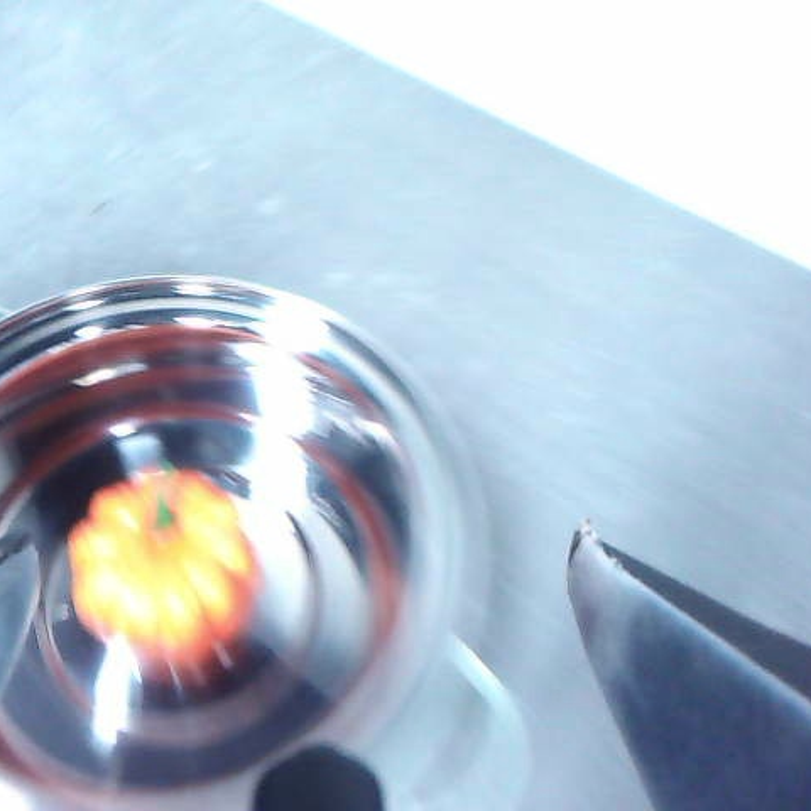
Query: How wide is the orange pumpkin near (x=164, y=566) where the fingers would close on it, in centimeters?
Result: 8.0 cm
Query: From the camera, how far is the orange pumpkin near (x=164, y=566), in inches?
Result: 12.1 in
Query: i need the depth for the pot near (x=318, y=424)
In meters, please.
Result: 0.356 m
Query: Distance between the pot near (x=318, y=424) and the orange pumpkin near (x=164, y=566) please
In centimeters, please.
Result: 9.7 cm
